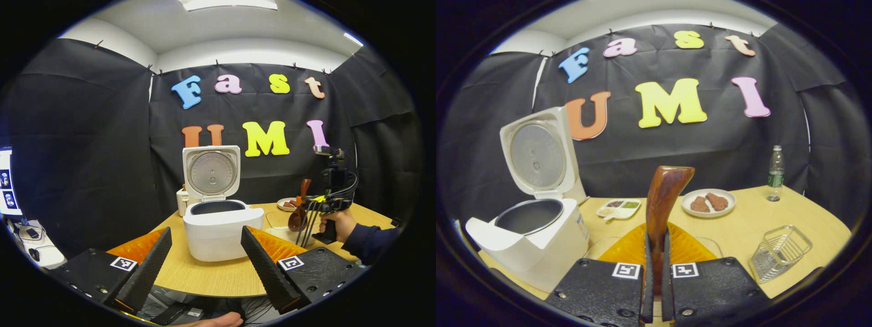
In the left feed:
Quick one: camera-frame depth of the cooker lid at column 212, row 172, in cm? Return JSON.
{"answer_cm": 55.4}

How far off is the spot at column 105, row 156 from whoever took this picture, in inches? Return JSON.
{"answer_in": 25.2}

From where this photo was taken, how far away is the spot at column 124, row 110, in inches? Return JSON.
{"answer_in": 29.6}

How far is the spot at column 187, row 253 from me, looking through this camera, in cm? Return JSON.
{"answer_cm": 37.6}

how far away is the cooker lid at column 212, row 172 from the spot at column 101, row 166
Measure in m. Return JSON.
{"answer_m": 0.617}

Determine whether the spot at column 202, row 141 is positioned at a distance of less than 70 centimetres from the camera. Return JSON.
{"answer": false}

